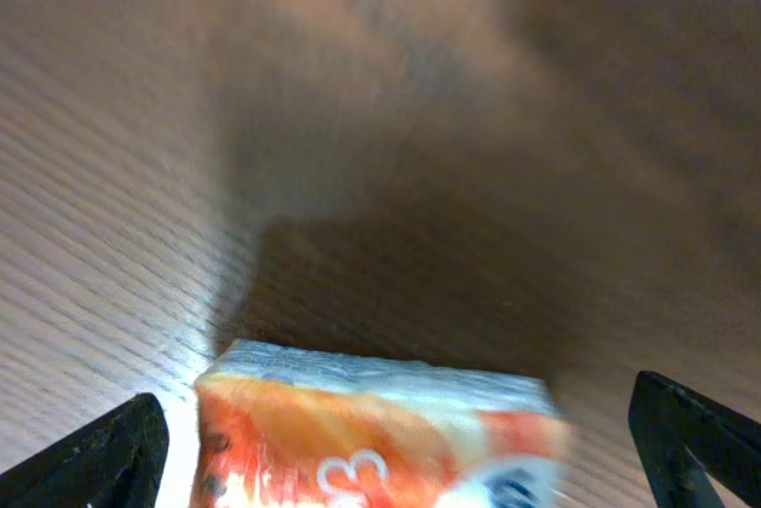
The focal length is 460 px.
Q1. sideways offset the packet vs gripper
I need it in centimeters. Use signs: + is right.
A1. -0.7

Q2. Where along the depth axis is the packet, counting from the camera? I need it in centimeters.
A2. 8.5

